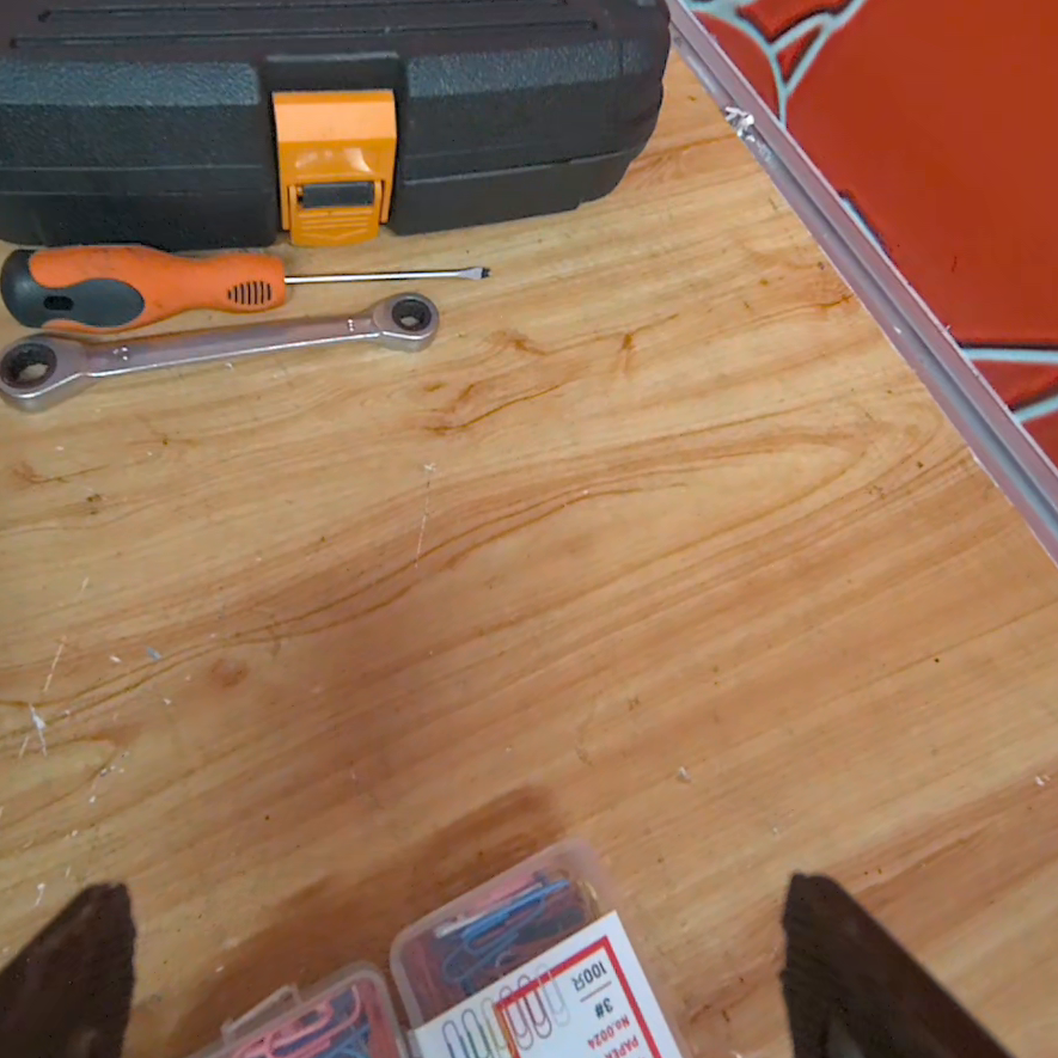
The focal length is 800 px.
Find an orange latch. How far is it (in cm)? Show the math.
Pixel: (337, 129)
Endpoints: (333, 91), (341, 245)
Apparent size = √((341 − 333)² + (245 − 91)²) = 154 px
Actual size ≈ 5.0 cm
Depth = focal length × actual size / apparent size = 800 × 5.0 / 154 = 26.0 cm
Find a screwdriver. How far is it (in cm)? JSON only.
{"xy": [106, 288], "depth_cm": 24.4}
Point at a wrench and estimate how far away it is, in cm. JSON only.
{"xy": [50, 368], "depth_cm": 24.4}
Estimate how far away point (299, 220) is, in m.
0.27
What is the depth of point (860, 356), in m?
0.30
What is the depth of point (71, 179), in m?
0.24
